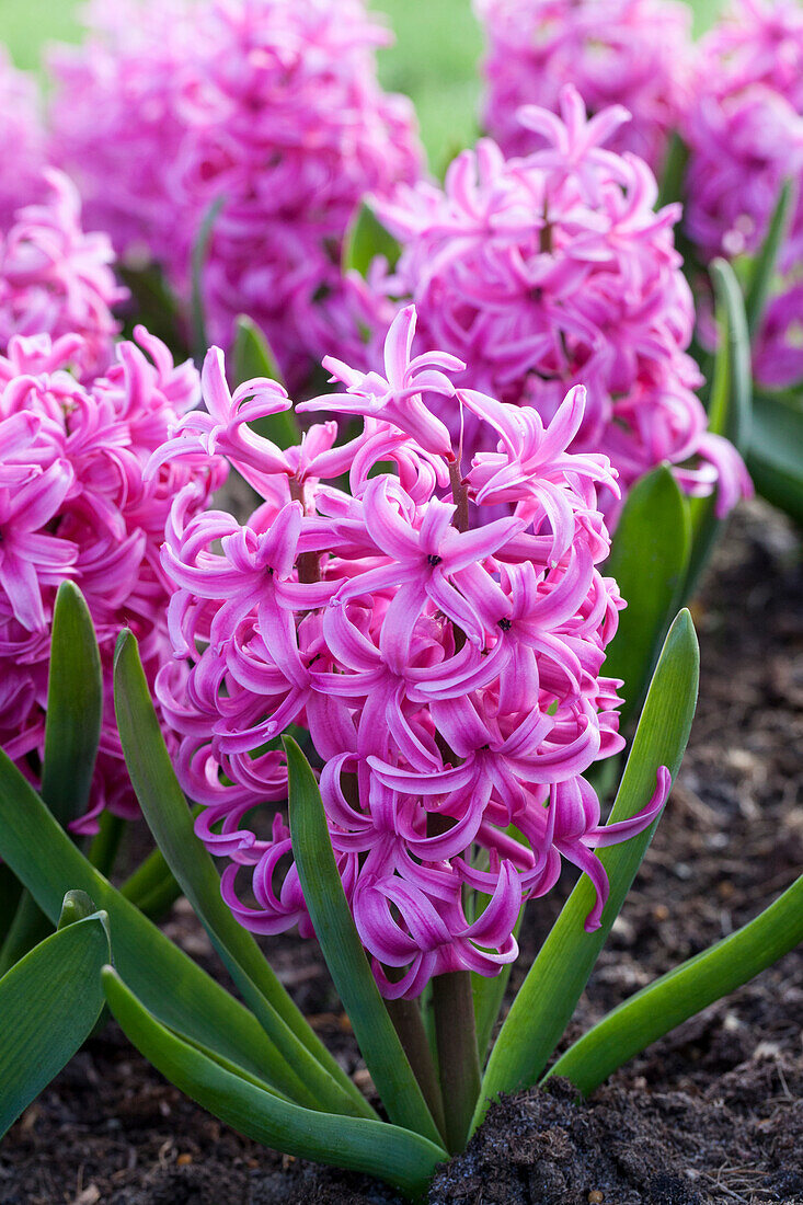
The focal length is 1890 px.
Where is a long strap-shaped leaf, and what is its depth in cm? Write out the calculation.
Location: (619, 864)
Opposite edges: (478, 1121), (691, 622)
Span in the image = sqrt((691 - 478)**2 + (1121 - 622)**2) = 543 px
True span ~ 11.4 cm
Depth = focal length * true span / span in the image = 1890 * 11.4 / 543 = 39.7 cm
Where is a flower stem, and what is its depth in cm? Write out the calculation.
Location: (456, 1053)
Opposite edges: (454, 972), (460, 1149)
Span in the image = sqrt((460 - 454)**2 + (1149 - 972)**2) = 177 px
True span ~ 3.8 cm
Depth = focal length * true span / span in the image = 1890 * 3.8 / 177 = 40.6 cm
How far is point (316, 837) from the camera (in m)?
0.365
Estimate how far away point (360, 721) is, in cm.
36.1
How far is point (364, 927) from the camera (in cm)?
37.0
